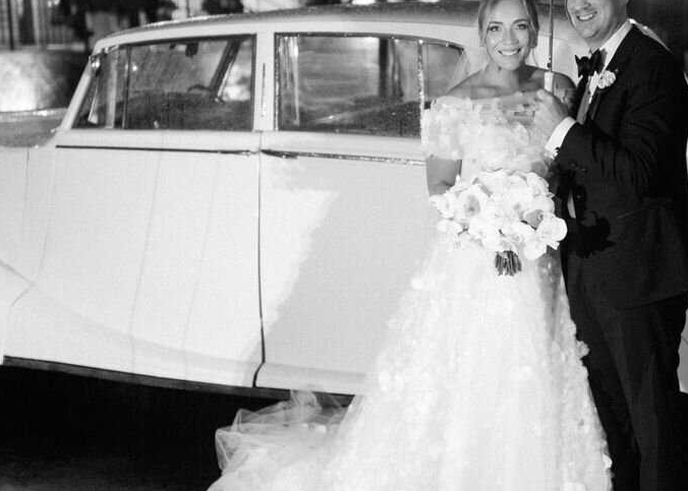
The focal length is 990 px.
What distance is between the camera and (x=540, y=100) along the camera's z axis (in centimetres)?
293

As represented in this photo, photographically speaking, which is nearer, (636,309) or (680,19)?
(636,309)

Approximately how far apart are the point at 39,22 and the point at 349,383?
16.0 metres

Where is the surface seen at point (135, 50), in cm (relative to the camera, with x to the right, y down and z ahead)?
(-98, -93, 477)

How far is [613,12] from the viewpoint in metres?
2.98

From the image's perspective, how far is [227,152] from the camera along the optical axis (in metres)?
4.33

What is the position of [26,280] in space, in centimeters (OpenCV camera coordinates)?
(-153, 17, 488)

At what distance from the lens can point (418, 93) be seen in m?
4.15

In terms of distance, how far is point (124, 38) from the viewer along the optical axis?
15.7ft

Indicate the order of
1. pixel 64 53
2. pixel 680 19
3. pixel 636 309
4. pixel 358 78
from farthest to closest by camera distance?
pixel 680 19
pixel 64 53
pixel 358 78
pixel 636 309

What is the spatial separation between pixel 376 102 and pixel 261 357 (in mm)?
1224

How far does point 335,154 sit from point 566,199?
1.25 meters

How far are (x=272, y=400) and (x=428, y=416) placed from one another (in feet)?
6.73

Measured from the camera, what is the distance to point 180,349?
178 inches

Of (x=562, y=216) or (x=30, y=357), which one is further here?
(x=30, y=357)

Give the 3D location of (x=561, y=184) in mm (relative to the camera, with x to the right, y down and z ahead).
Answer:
(704, -198, 3170)

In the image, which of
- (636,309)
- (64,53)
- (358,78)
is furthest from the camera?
(64,53)

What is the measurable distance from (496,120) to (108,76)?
239cm

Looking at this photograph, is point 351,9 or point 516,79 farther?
point 351,9

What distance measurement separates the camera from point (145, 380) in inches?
181

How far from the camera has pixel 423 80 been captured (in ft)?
13.6

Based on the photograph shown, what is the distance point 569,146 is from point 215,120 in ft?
6.72

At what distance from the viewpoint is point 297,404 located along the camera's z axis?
417 centimetres
